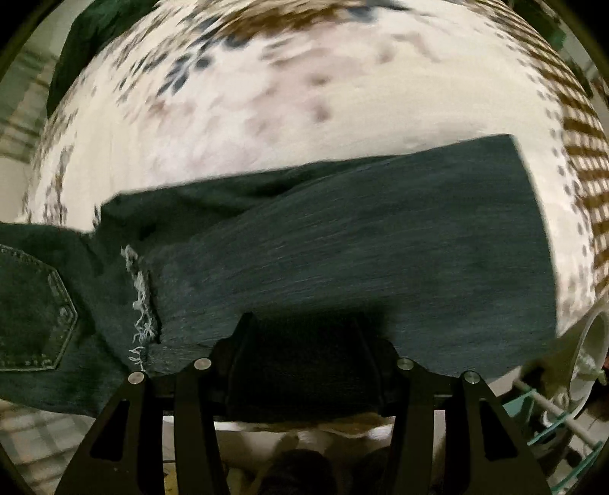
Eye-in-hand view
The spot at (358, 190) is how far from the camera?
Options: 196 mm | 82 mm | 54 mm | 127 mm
127 mm
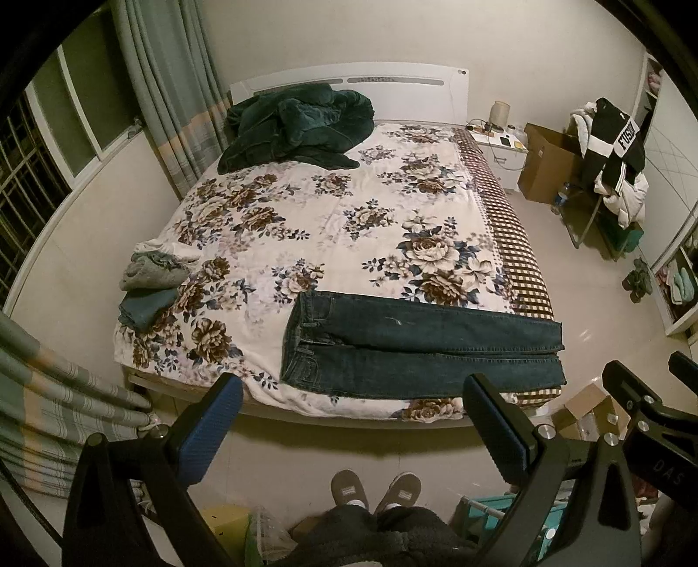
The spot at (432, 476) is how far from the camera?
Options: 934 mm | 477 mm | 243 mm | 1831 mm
934 mm
